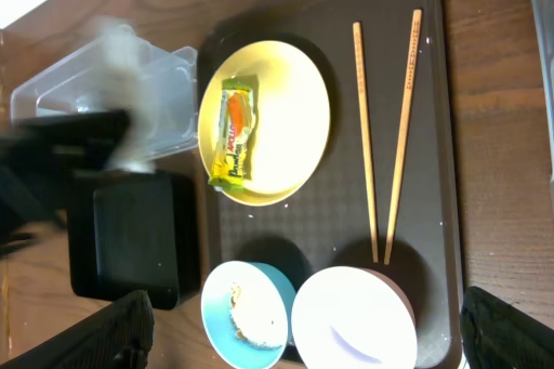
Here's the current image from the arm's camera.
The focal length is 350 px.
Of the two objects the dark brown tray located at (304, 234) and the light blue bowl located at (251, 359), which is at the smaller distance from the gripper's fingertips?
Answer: dark brown tray
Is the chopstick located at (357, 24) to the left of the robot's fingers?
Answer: nope
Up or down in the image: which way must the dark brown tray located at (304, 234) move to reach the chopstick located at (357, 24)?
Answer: up
